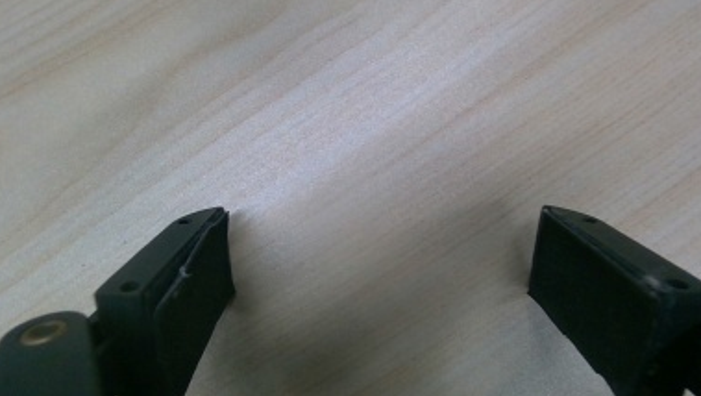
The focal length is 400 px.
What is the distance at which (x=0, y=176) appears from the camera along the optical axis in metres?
0.101

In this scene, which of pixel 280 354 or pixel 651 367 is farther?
pixel 280 354

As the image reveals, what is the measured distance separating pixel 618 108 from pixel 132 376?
5.08 inches

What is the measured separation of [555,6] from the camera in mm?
112

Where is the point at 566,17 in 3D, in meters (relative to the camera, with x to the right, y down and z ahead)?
(0.060, -0.050, 0.112)

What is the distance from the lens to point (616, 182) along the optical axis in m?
0.109

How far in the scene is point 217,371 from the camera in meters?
0.099

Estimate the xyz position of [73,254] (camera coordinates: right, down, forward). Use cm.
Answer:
(-7.1, 1.4, 10.0)

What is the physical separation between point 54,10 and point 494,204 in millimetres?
128

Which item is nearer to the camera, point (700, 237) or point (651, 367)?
point (651, 367)

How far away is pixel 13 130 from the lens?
0.102 metres

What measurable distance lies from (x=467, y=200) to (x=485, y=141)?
1.7cm

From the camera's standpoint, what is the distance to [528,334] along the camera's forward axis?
0.104 m

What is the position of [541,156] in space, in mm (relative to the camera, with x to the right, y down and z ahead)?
(51, -11, 108)

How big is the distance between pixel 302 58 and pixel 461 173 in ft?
0.171

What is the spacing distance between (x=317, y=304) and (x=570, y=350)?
0.067 meters

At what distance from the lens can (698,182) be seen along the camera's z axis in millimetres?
110

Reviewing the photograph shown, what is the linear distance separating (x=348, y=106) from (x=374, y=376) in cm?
7.0

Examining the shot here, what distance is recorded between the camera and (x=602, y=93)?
0.111m

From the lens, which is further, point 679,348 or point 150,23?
point 150,23

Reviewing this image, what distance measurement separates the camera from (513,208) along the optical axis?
0.107 m
